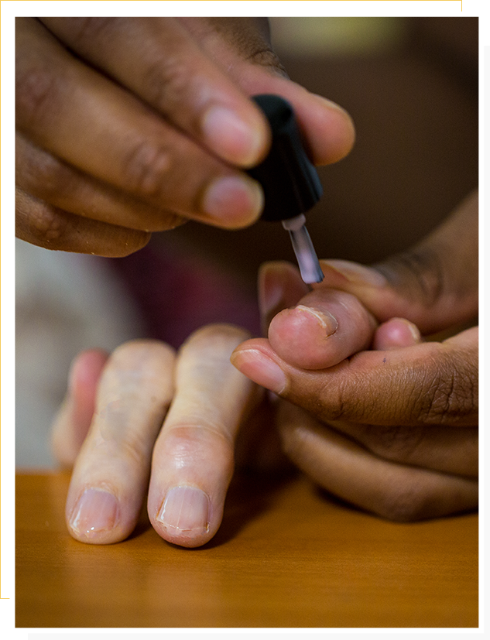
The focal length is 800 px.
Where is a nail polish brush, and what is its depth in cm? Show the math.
Position in the image: (289, 183)
Edge pixels: (271, 94), (308, 283)
Apparent span = sqrt((308 - 271)^2 + (283 - 94)^2) = 193 px
Real span ≈ 5.2 cm
Depth = focal length * real span / apparent span = 800 * 5.2 / 193 = 21.6 cm
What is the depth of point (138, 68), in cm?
20.2
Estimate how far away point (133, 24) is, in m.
0.20
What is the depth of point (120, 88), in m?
0.21
